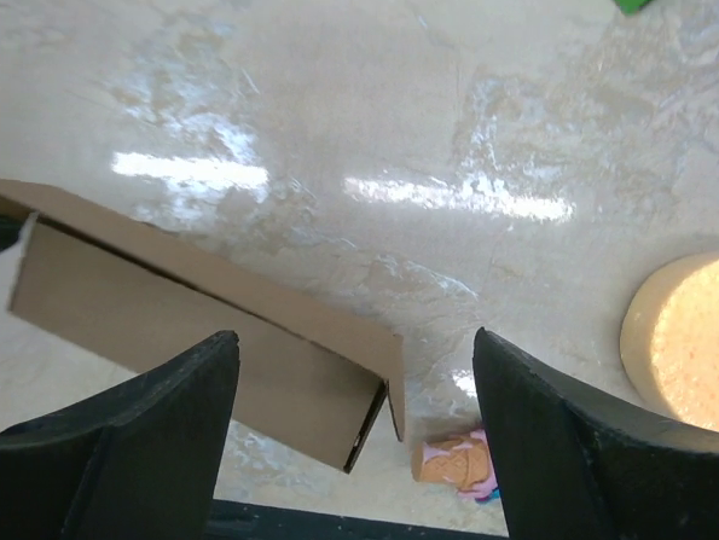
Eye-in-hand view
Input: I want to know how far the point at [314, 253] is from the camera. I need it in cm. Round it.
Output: 31 cm or so.
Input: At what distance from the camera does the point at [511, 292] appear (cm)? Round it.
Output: The depth is 30 cm.
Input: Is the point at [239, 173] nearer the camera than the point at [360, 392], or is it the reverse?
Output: The point at [360, 392] is nearer the lens.
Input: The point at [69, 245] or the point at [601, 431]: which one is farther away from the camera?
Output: Looks like the point at [69, 245].
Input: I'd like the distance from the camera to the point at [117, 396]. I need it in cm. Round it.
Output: Looks like 9 cm.
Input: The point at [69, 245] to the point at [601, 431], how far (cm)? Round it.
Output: About 23 cm.
